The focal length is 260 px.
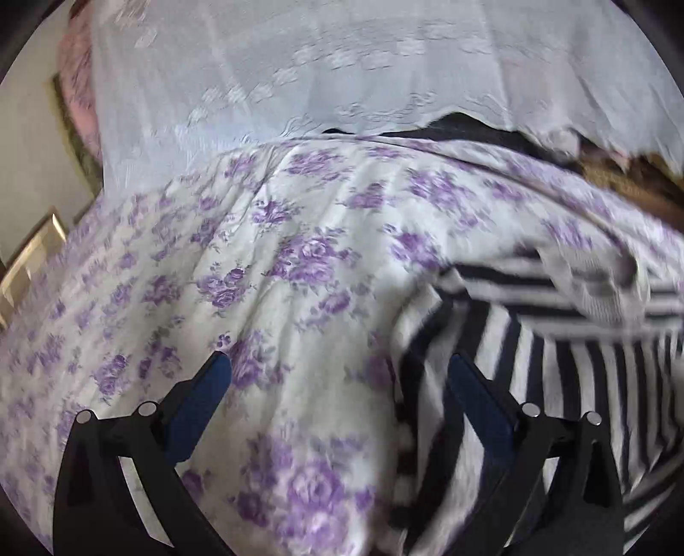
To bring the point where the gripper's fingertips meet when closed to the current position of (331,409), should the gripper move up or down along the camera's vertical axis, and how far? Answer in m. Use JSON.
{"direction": "down", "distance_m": 0.032}

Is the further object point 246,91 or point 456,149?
point 246,91

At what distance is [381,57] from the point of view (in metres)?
0.308

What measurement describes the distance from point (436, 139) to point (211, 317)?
0.440m

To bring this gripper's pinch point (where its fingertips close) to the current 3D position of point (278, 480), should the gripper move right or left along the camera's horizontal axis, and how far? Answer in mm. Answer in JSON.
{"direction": "left", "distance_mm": 30}

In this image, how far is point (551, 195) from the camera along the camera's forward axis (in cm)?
21.9

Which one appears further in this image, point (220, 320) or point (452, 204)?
point (452, 204)

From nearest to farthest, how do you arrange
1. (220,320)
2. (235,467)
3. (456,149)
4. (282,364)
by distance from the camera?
(235,467) → (282,364) → (220,320) → (456,149)

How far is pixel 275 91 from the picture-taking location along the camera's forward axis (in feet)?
1.266

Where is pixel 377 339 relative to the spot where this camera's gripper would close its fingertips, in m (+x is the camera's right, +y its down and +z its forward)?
(0.023, 0.000, 0.021)

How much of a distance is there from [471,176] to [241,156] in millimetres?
368

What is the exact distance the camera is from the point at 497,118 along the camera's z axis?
32.4 cm

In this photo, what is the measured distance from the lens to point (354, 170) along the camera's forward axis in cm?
28.0

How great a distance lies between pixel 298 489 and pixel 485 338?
13.3 cm

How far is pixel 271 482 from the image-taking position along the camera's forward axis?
99mm

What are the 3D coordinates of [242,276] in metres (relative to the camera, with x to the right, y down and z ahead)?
(-0.081, -0.005, 0.212)

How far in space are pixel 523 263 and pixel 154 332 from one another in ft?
1.025

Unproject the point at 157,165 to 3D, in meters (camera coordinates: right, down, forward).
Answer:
(-0.425, -0.271, 0.464)

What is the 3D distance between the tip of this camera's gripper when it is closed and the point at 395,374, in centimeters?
3.5

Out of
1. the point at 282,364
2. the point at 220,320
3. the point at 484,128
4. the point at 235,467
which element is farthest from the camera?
the point at 484,128

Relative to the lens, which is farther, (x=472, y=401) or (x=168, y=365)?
(x=168, y=365)

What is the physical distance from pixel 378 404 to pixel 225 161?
0.454 m

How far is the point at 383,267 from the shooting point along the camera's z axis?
186 millimetres

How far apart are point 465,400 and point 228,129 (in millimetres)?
581

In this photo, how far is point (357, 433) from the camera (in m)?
0.116

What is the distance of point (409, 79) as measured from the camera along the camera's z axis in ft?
1.078

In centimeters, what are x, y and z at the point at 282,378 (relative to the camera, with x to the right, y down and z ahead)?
(-3.2, 5.6, 14.2)
